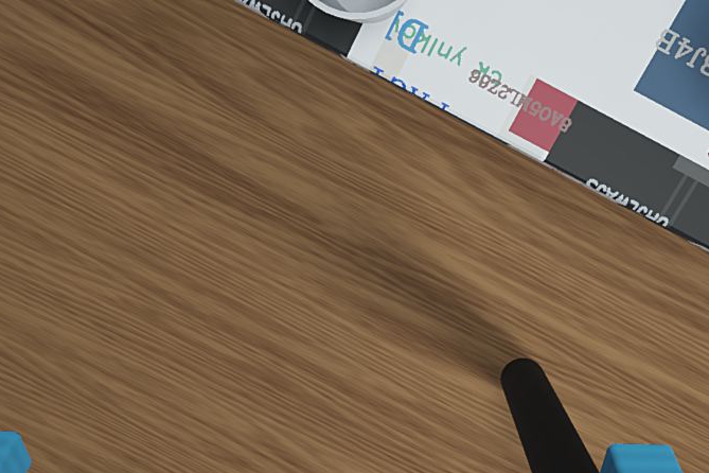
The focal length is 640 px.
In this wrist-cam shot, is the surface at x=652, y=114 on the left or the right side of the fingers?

Right.

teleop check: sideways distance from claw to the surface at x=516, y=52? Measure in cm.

8.9 cm to the right or so.

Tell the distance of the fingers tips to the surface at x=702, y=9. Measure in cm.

That's about 40.2 cm.

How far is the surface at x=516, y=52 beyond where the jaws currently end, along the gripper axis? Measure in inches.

About 13.5 in, forward only.

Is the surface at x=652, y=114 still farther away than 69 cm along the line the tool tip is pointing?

No

